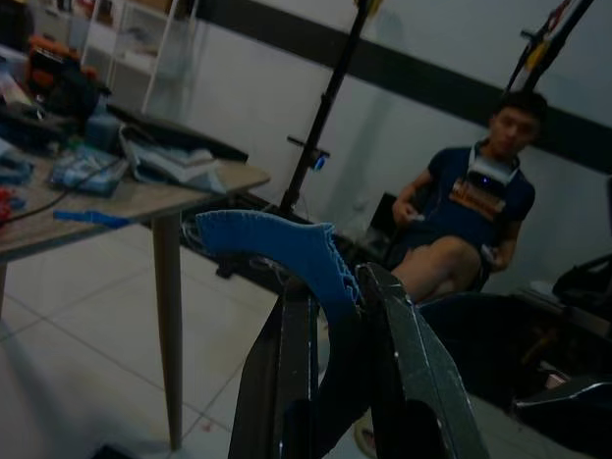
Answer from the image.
Prompt: From the camera's point of view, which is nearer: the spot at <428, 286> or the spot at <102, 185>?
Response: spot at <102, 185>

Prompt: What depth would a depth sensor at the camera report for the spot at <11, 223>? Use centimeters.
Response: 38.5

Prompt: Work out how far the spot at <212, 155> is from the camera's viewpoint. Use centimeters.
Response: 74.9

Prompt: Along the viewing direction, how far away is the spot at <13, 372>? Use centimeters.
Response: 102.2

